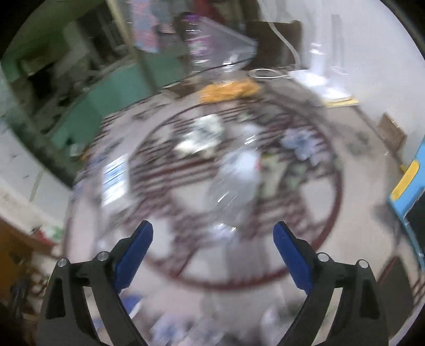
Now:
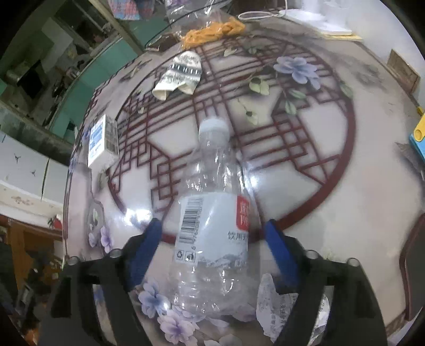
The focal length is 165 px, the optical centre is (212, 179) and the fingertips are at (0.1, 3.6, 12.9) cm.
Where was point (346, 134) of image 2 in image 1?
[333, 204]
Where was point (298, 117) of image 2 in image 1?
[297, 192]
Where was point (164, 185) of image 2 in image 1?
[184, 240]
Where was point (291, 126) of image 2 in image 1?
[291, 199]
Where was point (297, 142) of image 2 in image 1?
[295, 213]
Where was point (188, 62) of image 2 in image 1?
[209, 128]
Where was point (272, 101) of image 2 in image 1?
[278, 175]
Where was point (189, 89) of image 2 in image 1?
[209, 154]
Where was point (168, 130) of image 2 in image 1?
[188, 188]
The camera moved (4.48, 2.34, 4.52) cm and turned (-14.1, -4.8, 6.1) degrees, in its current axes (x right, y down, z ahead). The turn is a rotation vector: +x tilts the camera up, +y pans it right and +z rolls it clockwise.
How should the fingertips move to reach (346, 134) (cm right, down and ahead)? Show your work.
Match in image 1: (333, 204)
Lens distortion: too large to triangulate
Depth by eye ≈ 14.0 cm
Right of the camera ≈ 15.7 cm
Down from the camera ≈ -5.3 cm
Offset = (right, down, depth) - fingertips = (15.7, -5.3, 14.0) - (0.1, 3.6, 12.9) = (15.6, -8.9, 1.1) cm
Between the fingers? no
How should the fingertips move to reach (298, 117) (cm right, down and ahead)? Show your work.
Match in image 1: (297, 192)
Lens distortion: too large to triangulate
Depth by eye ≈ 16.7 cm
Right of the camera ≈ 10.2 cm
Down from the camera ≈ -7.4 cm
Offset = (right, down, depth) - fingertips = (10.2, -7.4, 16.7) - (0.1, 3.6, 12.9) = (10.1, -11.0, 3.8) cm
Between the fingers? no
